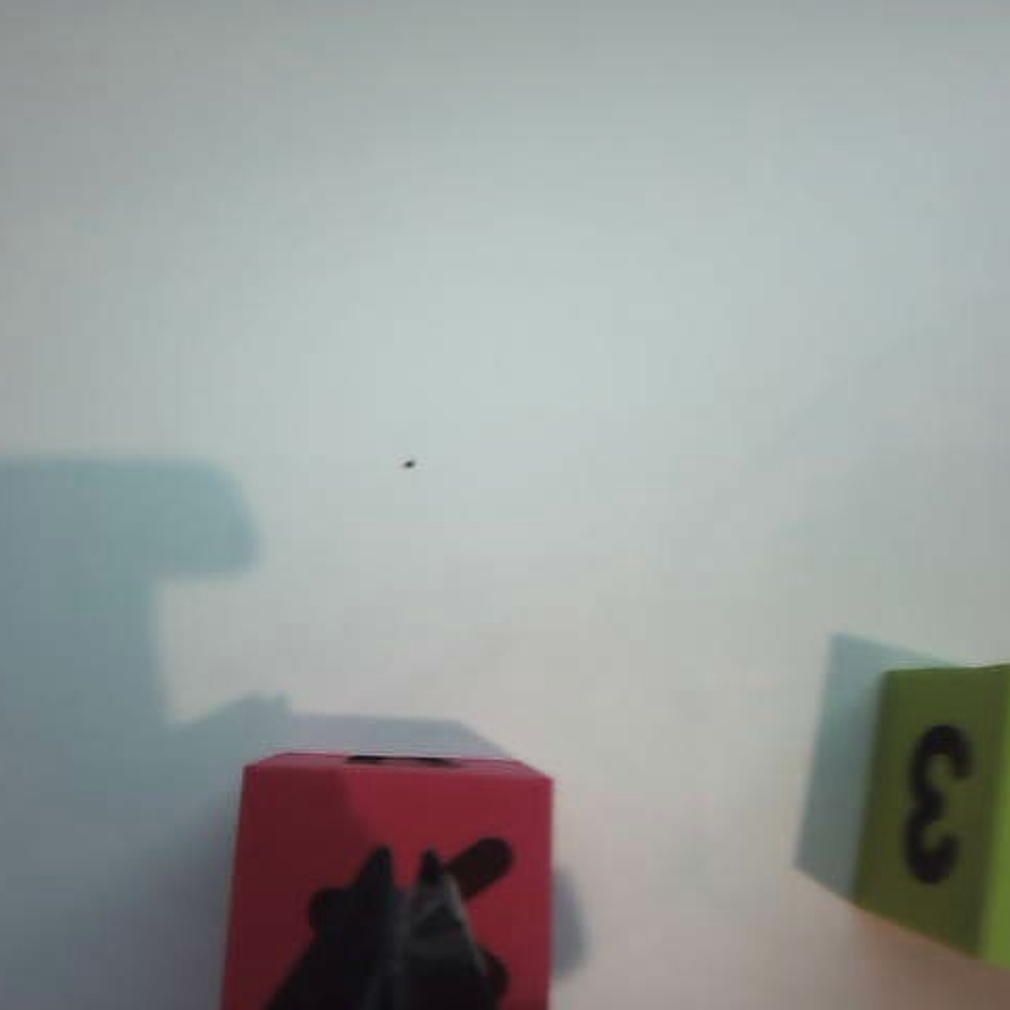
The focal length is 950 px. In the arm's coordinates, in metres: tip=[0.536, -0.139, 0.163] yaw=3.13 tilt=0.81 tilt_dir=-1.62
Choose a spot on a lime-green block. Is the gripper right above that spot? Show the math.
Lime-green block: pixel (1008, 811)
Spot straight below the gripper: (423, 843)
Error right in the image: about 0.099 m
Error up in the image: about 0.010 m
Image right, in the arm's axes = (cos(yaw), sin(yaw)) = (cos(3.13), sin(3.13)) = (-1.000, 0.012)
Image up, in the arm's axes = (-sin(yaw), cos(yaw)) = (-0.012, -1.000)
Move = error right * image right + error up * image up = 0.099 * (-1.000, 0.012) + 0.010 * (-0.012, -1.000) = (-0.099, -0.009) m
Goal = tip + move = (0.536, -0.139) + (-0.099, -0.009) = (0.437, -0.148) m
Length of the move = sqrt((-0.099)^2 + (-0.009)^2) = 0.099 m
Lined up (within 0.02 m)? 0.099 >= 0.02, so no
